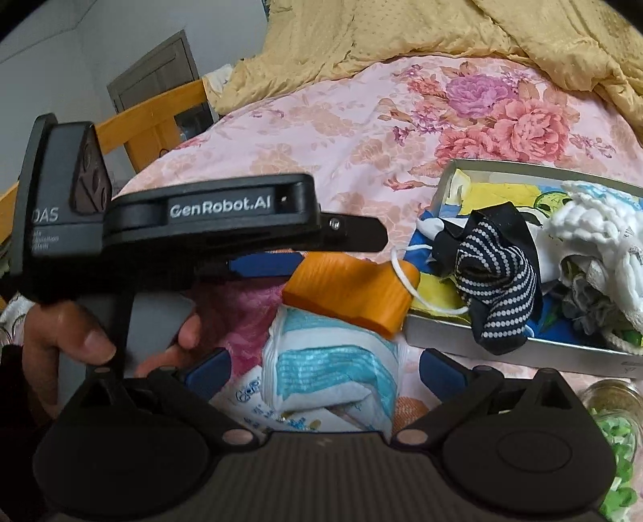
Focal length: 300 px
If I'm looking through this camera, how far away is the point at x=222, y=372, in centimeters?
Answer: 11.6 centimeters
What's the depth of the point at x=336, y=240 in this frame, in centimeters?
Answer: 13.0 centimeters
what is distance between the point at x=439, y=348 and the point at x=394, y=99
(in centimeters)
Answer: 41.5 centimeters
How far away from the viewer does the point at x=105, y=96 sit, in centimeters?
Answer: 140.5 centimeters
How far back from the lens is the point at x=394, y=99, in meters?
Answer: 0.418 meters
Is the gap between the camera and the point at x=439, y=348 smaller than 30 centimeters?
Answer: yep
